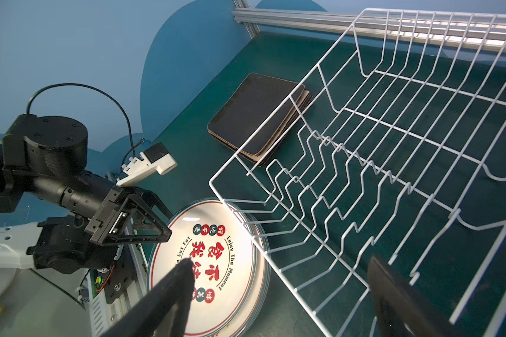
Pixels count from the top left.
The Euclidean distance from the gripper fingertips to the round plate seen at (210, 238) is 32.7 cm.
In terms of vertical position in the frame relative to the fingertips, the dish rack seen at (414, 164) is further up.
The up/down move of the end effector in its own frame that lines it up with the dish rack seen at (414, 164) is 6.5 cm down.
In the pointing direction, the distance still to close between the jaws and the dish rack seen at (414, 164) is 21.8 cm.
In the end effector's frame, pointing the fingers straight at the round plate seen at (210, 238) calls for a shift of 12.7 cm to the left and 21.4 cm down.
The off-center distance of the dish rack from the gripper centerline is 21.8 cm to the right.
